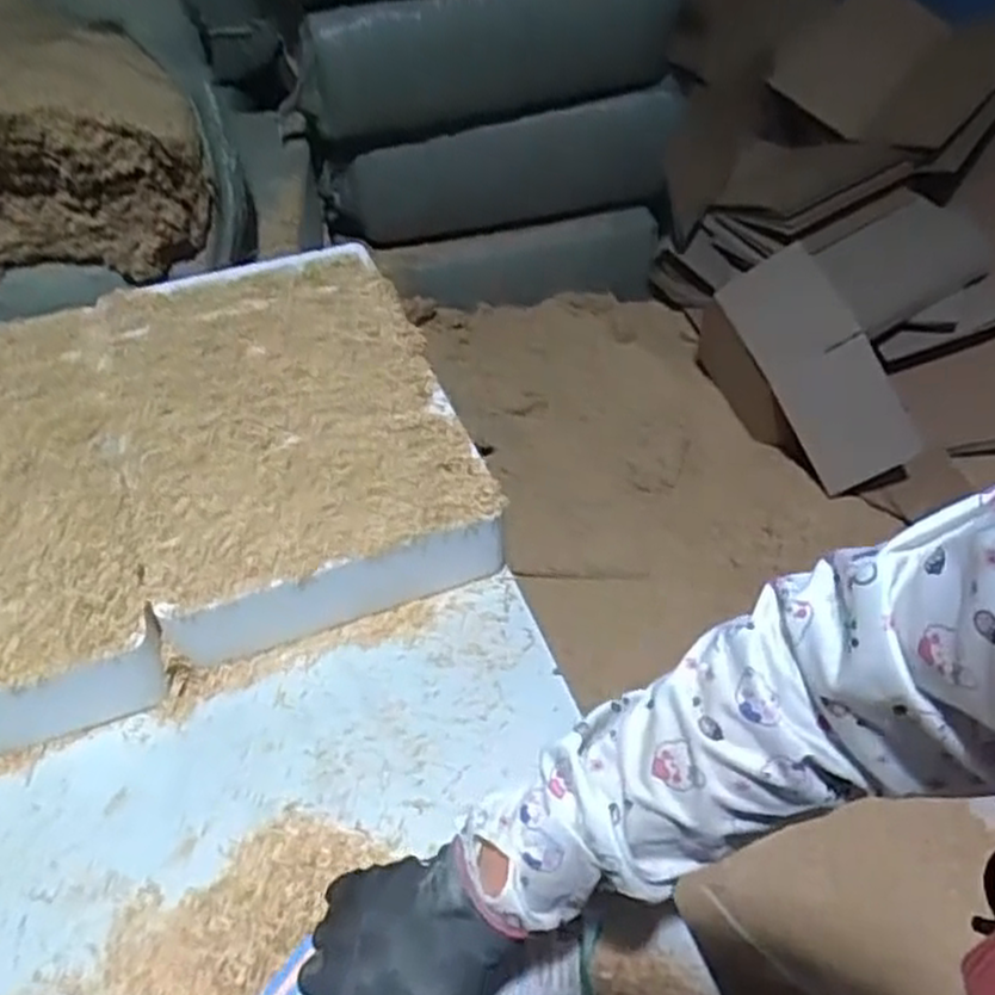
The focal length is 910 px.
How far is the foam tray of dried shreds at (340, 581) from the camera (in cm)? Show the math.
Opposite edges: (318, 250), (316, 633)
Real size ~ 30.6 cm
Size in the image = sqrt((318 - 316)**2 + (633 - 250)**2) = 383 px
Distance from the camera = focal length * real size / size in the image = 910 * 30.6 / 383 = 72.7 cm
